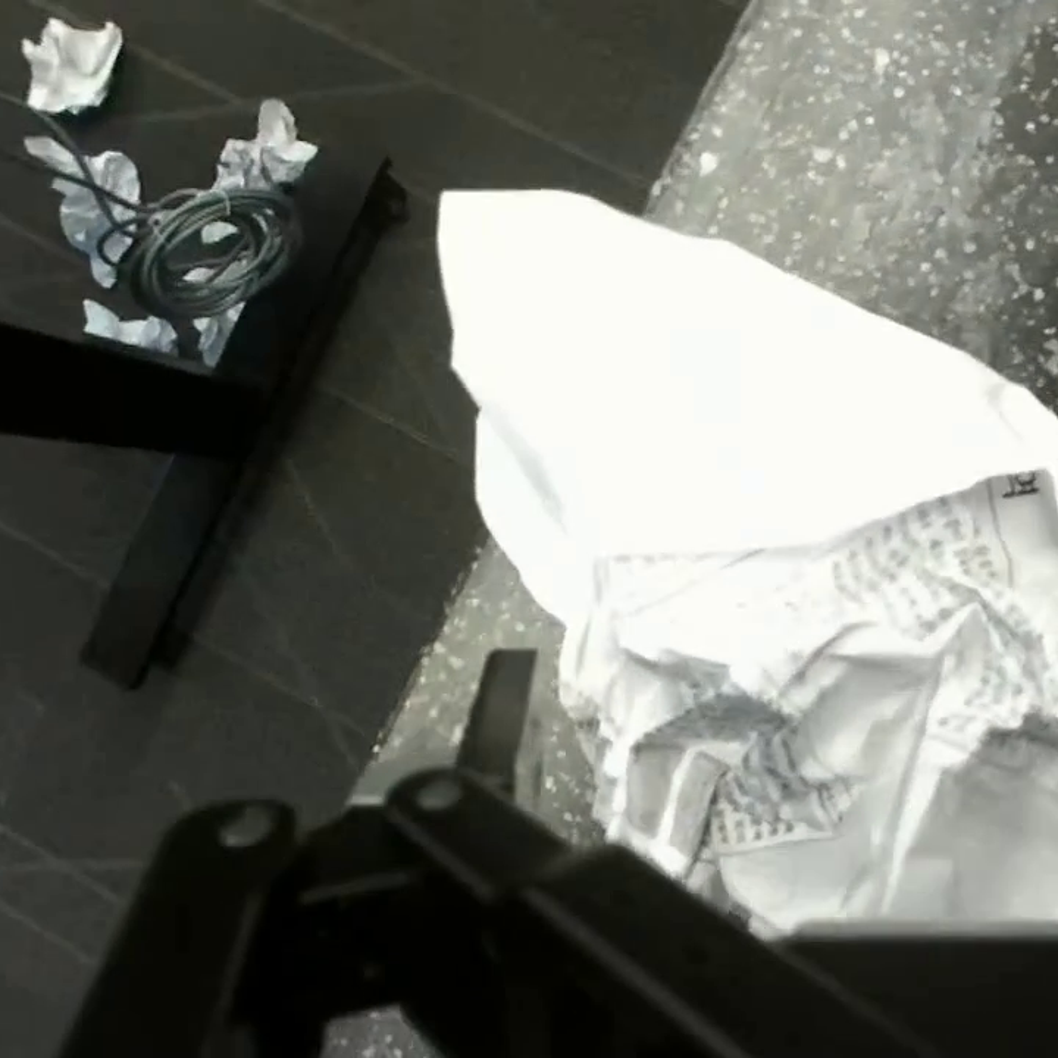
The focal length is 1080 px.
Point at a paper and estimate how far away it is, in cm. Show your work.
Location: (71, 56)
Edge pixels: (28, 64), (112, 70)
Apparent span = sqrt((112 - 28)**2 + (70 - 64)**2) = 84 px
Real span ~ 9.3 cm
Distance = focal length * real span / apparent span = 1080 * 9.3 / 84 = 119.6 cm
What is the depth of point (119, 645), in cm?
116.8
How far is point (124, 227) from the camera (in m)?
1.049
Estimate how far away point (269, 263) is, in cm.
106.0
